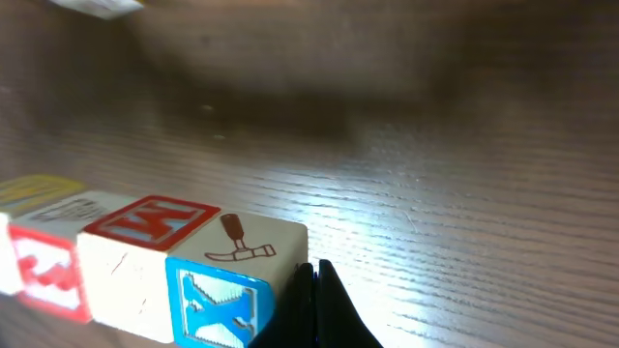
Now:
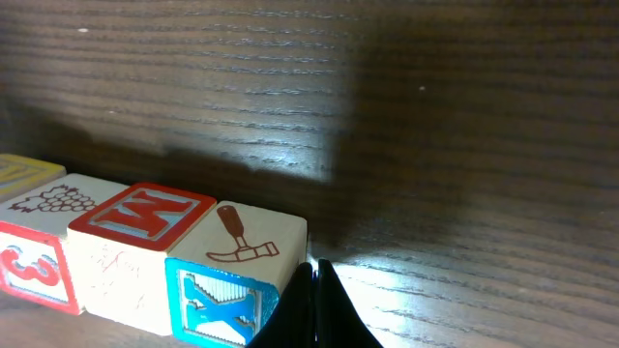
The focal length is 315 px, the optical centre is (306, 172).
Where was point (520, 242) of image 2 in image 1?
[479, 271]
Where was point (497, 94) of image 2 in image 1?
[459, 186]
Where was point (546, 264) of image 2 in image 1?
[496, 285]
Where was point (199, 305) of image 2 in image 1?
moved
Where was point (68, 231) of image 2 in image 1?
moved
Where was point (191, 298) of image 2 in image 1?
moved
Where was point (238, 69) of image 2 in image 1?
[312, 163]
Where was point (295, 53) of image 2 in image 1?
[346, 158]
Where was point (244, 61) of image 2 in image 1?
[316, 160]
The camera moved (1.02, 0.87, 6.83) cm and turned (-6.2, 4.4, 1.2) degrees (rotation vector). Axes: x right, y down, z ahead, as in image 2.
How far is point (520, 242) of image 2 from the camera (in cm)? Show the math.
Same point in image 1: (479, 271)
Lens distortion: small
With the camera's turn undone = (479, 271) rotated by (6.2, -4.4, -1.2) degrees = (446, 229)
Disparity in x = 446 - 520 = -74 px
Pixels from centre = 446 - 306 = 140 px
Depth = (focal length * move right - pixels from centre * move ahead) / disparity = (315 * 1.02 - 140 * 6.83) / (-74) = (321.3 - 956.2) / (-74) = -634.9 / (-74) = 8.6 cm
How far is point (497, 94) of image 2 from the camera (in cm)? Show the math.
Same point in image 1: (459, 186)
Lens distortion: small
With the camera's turn undone = (459, 186) rotated by (6.2, -4.4, -1.2) degrees = (430, 149)
Disparity in x = 430 - 497 = -67 px
Pixels from centre = 430 - 306 = 124 px
Depth = (focal length * move right - pixels from centre * move ahead) / disparity = (315 * 1.02 - 124 * 6.83) / (-67) = (321.3 - 846.92) / (-67) = -525.62 / (-67) = 7.8 cm
